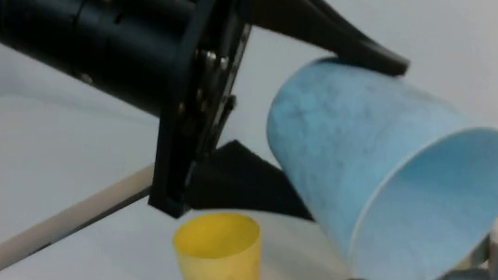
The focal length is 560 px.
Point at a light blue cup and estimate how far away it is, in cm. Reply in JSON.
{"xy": [376, 154], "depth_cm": 19.6}
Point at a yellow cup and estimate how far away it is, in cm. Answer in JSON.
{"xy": [216, 245], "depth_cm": 52.8}
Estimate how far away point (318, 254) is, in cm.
59.1
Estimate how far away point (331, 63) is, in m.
0.248
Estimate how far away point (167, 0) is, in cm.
25.6
